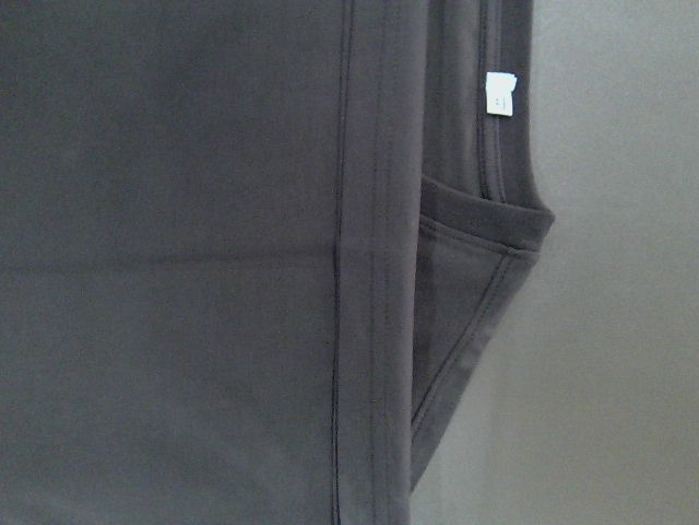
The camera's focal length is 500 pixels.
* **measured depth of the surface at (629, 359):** 0.226 meters.
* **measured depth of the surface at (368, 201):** 0.222 meters.
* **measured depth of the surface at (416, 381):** 0.220 meters.
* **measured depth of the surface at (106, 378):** 0.216 meters.
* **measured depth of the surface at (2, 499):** 0.214 meters.
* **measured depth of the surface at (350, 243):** 0.221 meters.
